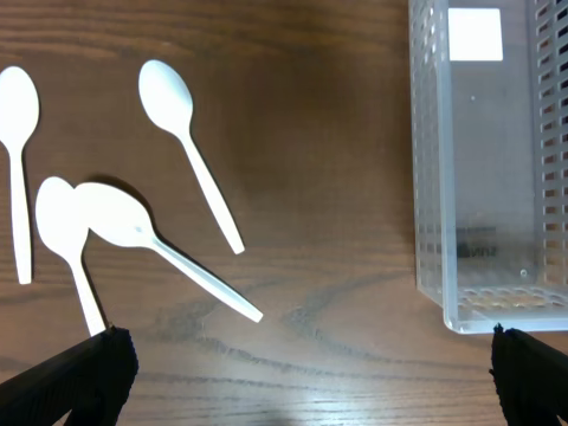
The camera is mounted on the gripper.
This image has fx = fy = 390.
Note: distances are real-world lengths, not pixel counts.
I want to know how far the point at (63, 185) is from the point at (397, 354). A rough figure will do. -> Approximately 12 inches.
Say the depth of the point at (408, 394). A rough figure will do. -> Approximately 12 inches.
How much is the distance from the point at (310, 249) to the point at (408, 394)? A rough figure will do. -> Approximately 6 inches.
